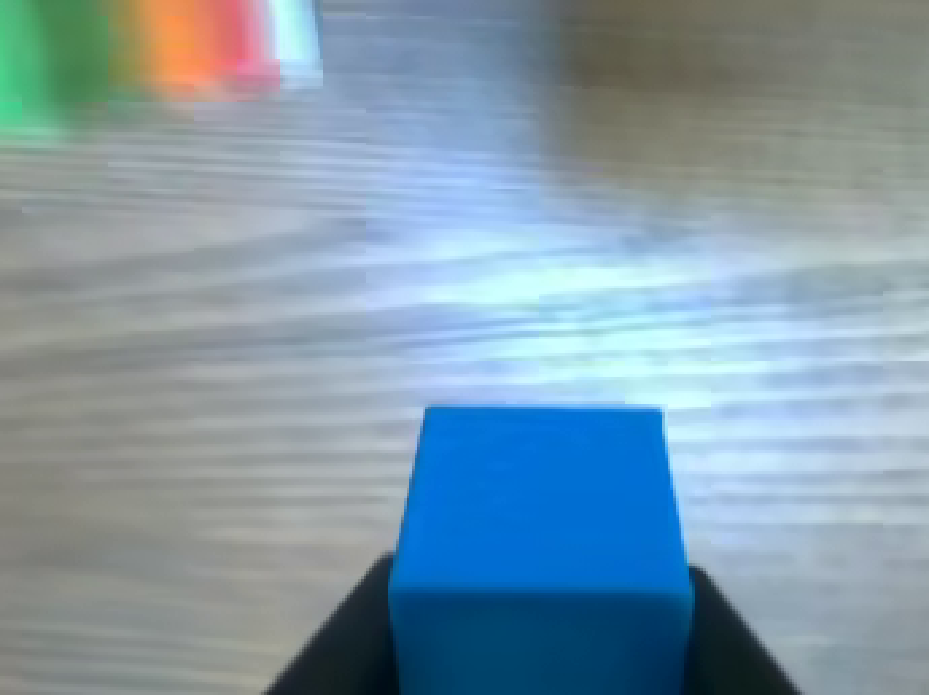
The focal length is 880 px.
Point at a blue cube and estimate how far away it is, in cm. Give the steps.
Pixel: (542, 593)
Edges: (391, 584), (690, 588)
Apparent size = √((690 - 391)² + (588 - 584)²) = 299 px
Real size ≈ 2.6 cm
Depth = focal length × real size / apparent size = 880 × 2.6 / 299 = 7.7 cm
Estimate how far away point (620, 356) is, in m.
0.210
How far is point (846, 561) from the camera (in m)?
0.227
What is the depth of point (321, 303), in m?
0.213
